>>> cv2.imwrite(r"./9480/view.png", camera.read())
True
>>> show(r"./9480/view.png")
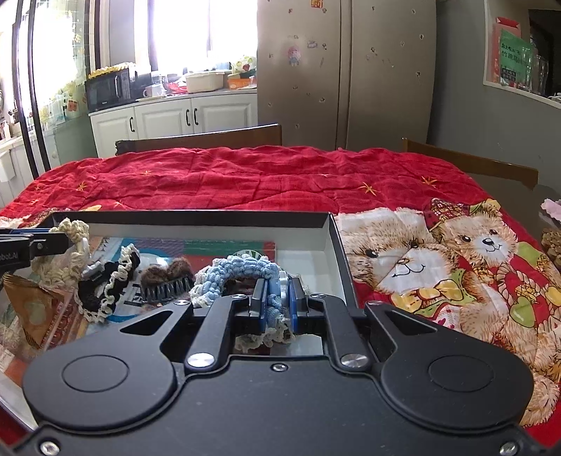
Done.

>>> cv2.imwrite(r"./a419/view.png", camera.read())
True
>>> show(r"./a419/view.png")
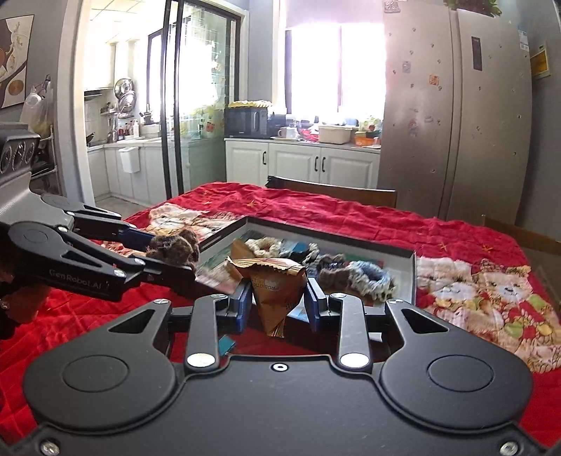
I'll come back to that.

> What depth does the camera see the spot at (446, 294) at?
0.328 metres
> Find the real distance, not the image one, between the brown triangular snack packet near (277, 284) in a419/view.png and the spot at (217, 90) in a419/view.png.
2.500 metres
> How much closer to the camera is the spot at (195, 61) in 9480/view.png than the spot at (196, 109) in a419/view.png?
0.295 metres
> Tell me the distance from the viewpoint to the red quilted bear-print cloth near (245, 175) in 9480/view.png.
0.378 metres
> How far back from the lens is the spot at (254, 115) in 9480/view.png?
1.548 metres
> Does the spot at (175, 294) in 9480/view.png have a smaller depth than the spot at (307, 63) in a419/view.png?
yep
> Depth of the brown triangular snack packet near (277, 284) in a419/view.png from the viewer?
0.134 metres
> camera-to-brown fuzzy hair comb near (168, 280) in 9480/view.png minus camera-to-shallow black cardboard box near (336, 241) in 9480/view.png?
-0.033 metres
